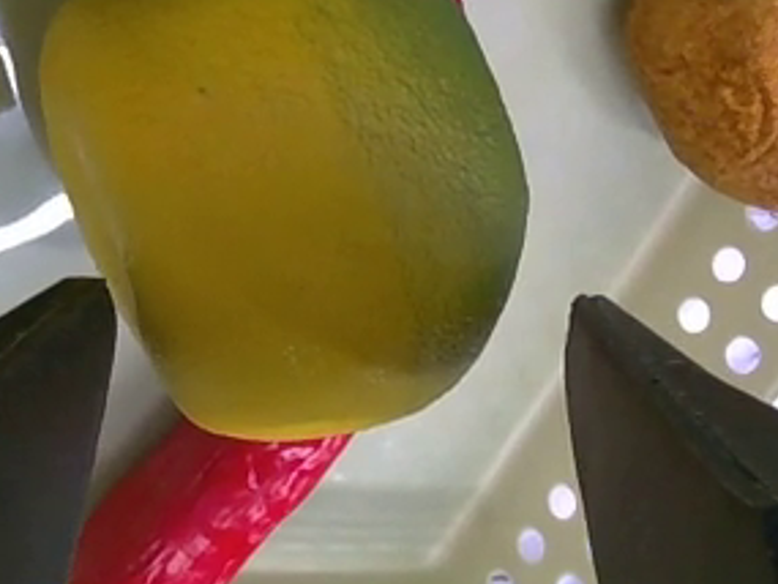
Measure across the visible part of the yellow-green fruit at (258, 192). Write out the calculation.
Actual size ~ 5.5 cm
Opposite edges: (90, 254), (503, 104)
Size in pixels = sqrt((503 - 90)**2 + (254 - 104)**2) = 439 px
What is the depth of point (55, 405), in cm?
12.5
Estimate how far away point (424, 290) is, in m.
0.12
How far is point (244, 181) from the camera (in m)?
0.12
